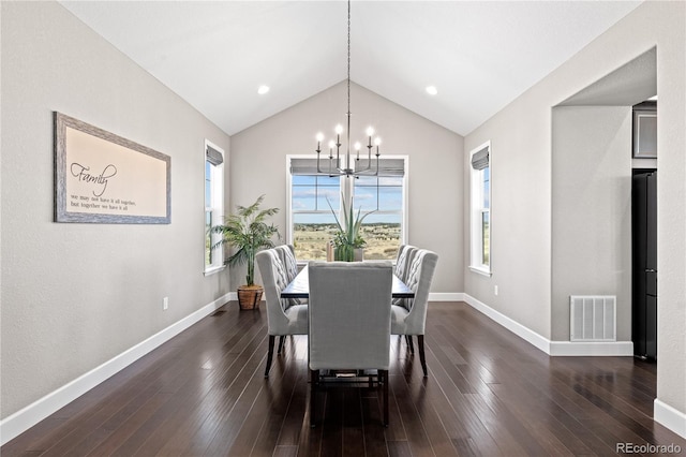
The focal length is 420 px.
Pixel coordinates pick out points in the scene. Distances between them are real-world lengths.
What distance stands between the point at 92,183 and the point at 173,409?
1.68 meters

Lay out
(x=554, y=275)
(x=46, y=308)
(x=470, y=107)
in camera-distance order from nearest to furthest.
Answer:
(x=46, y=308) → (x=554, y=275) → (x=470, y=107)

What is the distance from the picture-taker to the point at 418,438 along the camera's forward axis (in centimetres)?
229

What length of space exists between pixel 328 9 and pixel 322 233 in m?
3.24

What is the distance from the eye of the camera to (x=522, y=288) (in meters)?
4.46

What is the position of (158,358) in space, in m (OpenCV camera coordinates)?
(-1.63, 1.15, 3.68)

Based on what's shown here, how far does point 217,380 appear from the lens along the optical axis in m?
3.16

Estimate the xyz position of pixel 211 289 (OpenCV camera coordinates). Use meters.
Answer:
(-1.80, 0.83, 5.72)

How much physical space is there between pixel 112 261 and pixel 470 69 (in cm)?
391

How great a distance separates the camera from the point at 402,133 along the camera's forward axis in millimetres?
6465

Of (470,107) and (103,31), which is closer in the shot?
(103,31)

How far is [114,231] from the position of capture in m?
3.31

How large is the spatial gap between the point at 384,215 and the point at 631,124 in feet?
11.4

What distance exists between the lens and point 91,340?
3.01 metres

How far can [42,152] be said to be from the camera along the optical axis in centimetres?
254

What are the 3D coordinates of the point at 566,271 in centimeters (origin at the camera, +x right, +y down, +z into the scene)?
(206, 40, 384)

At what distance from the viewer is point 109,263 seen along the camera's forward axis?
10.6ft

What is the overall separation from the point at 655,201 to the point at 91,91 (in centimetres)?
460

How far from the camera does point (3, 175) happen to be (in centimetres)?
224

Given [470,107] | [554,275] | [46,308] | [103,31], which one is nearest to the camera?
[46,308]

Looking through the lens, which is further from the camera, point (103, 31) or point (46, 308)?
point (103, 31)

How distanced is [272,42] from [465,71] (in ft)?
6.89

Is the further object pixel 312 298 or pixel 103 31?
pixel 103 31
